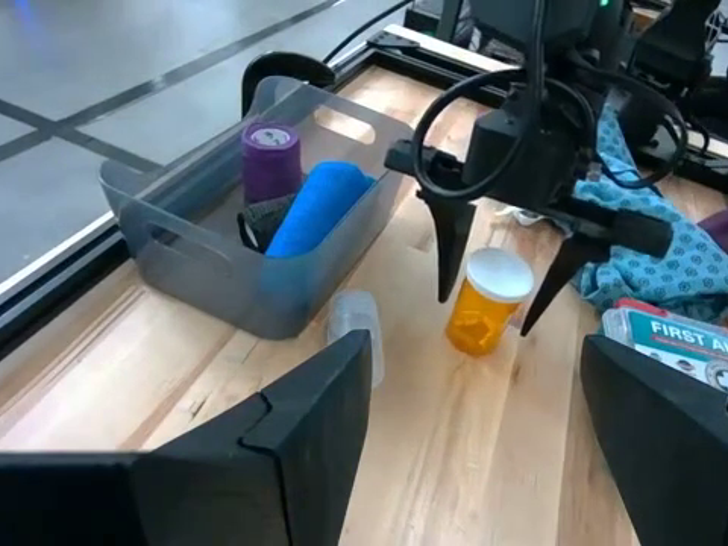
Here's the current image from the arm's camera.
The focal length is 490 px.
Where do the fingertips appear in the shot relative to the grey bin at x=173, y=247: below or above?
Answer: Below
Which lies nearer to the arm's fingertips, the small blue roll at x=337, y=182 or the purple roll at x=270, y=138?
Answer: The small blue roll
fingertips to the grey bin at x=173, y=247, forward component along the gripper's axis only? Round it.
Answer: 17 cm
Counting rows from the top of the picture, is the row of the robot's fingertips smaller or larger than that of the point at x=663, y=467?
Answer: Smaller
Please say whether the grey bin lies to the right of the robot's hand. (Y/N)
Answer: N
